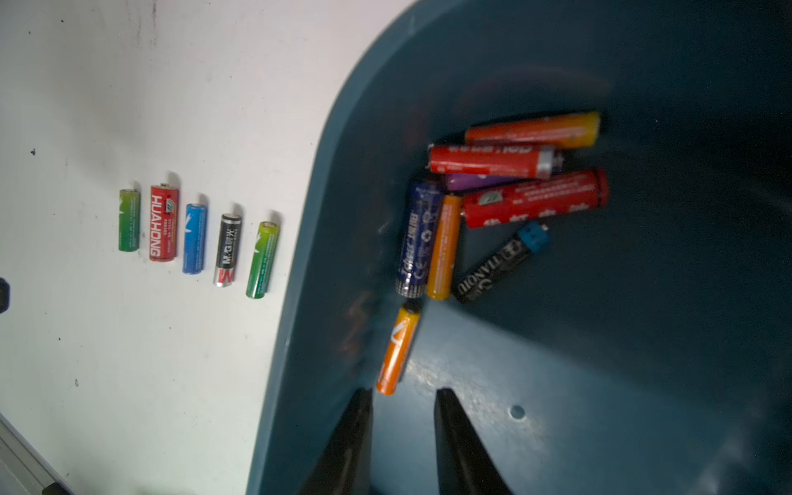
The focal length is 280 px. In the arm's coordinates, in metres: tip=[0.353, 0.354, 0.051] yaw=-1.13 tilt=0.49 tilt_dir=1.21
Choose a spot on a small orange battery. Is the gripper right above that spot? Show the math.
Small orange battery: at (398, 350)
Spot straight below the gripper: (427, 350)
Offset right in the picture ≈ -0.013 m
Offset up in the picture ≈ 0.002 m
Picture right, in the arm's axes = (cos(yaw), sin(yaw)) = (cos(-1.13), sin(-1.13)) = (0.427, -0.904)
Picture up, in the arm's axes = (-sin(yaw), cos(yaw)) = (0.904, 0.427)
Move = offset right × picture right + offset up × picture up = -0.013 × (0.427, -0.904) + 0.002 × (0.904, 0.427) = (-0.004, 0.013) m
Goal = tip + move = (0.353, 0.354) + (-0.004, 0.013) = (0.349, 0.367) m
Distance to move = √((-0.004)² + 0.013²) = 0.014 m
Lined up (within 0.02 m)? 0.014 < 0.02, so yes
